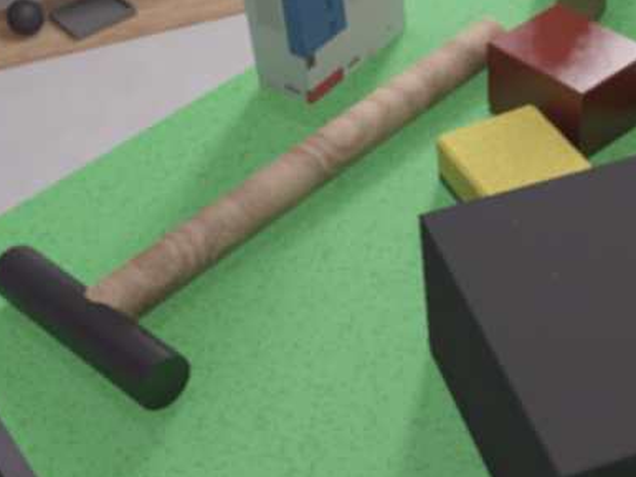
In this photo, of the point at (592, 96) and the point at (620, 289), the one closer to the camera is the point at (620, 289).
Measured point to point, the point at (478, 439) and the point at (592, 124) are 7.7 in apart.
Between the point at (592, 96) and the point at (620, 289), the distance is 7.0 in.
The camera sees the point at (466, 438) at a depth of 18.7 in.
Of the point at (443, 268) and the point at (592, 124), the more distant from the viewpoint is the point at (592, 124).
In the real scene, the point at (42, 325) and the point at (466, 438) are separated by 7.7 in, point to point.
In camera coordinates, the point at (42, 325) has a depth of 21.0 in.
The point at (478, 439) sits 18.2 in from the camera.
